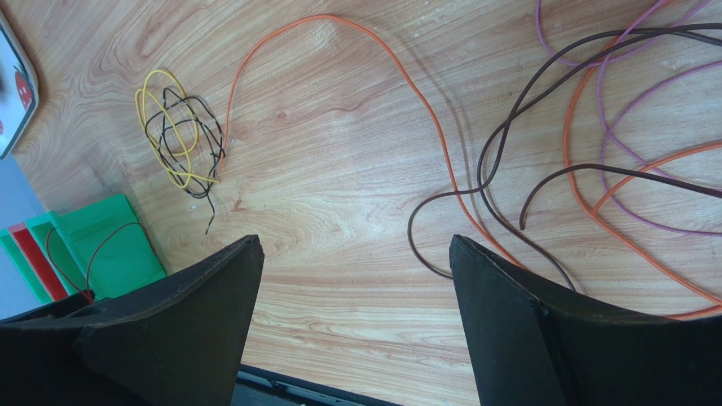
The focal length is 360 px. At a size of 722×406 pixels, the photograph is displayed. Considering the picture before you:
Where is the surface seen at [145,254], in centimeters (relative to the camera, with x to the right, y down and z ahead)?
(-26.2, 6.5, 44.8)

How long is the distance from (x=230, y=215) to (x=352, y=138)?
6.64 inches

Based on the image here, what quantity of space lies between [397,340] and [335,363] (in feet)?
0.30

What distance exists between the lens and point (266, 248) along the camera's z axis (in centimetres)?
33.1

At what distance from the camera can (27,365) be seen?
49mm

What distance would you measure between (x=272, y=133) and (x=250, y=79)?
0.04 meters

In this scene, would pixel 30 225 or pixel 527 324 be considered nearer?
pixel 527 324

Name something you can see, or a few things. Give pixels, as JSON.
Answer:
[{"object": "orange cable", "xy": [406, 76]}]

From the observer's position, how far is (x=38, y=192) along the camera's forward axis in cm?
66.3

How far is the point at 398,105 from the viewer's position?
0.20 m

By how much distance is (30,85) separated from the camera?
445 millimetres

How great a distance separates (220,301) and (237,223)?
0.809ft

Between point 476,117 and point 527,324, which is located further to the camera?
point 476,117

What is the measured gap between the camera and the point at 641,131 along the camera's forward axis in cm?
14.9

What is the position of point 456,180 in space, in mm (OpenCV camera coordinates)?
(56, -12, 203)

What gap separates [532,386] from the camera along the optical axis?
0.08m

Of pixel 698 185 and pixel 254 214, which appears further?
pixel 254 214

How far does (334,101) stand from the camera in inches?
8.95
